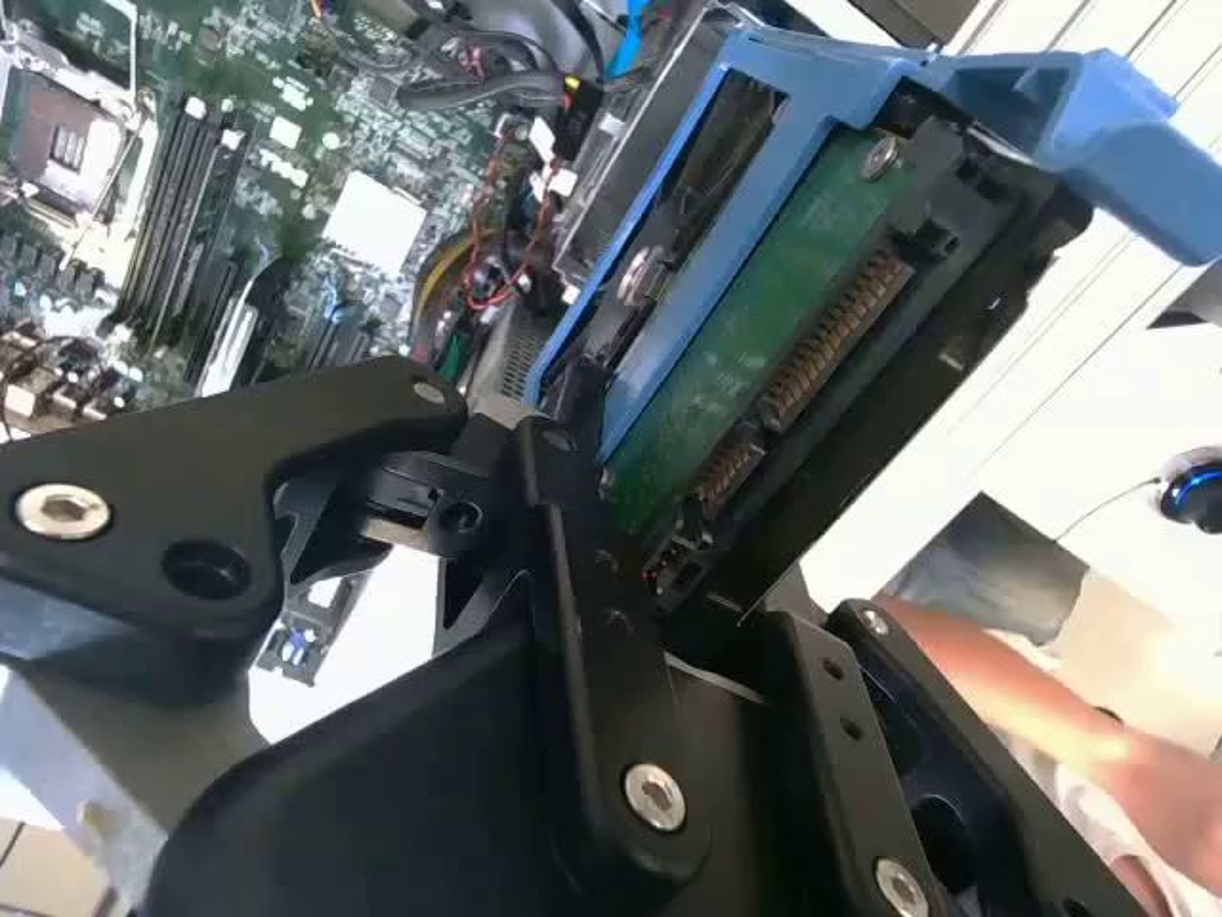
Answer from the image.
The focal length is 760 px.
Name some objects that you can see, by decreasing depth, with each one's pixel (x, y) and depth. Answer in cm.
1. black round device: [1194, 495], 62.2 cm
2. green computer motherboard: [348, 184], 40.8 cm

